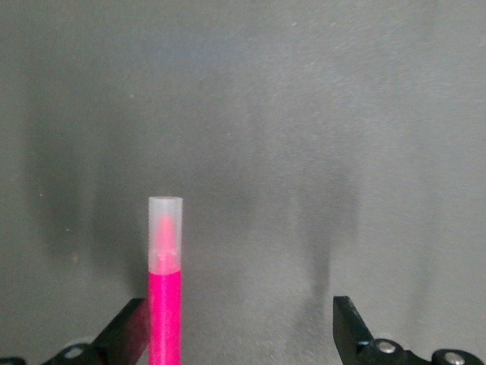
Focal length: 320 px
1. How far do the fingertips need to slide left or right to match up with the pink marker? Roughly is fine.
Left: 4 centimeters
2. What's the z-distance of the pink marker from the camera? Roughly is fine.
15 centimeters
